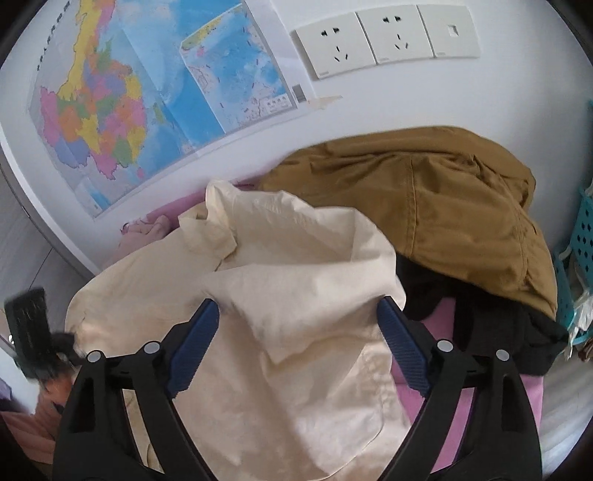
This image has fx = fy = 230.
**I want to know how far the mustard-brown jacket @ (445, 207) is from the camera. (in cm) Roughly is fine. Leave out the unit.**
16

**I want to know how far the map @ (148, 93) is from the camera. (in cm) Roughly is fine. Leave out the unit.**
30

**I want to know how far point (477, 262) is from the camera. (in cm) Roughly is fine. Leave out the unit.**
14

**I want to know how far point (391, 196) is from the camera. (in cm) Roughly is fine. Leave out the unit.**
18

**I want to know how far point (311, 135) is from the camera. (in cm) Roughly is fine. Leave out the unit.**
34

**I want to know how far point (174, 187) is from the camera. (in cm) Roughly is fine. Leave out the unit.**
47

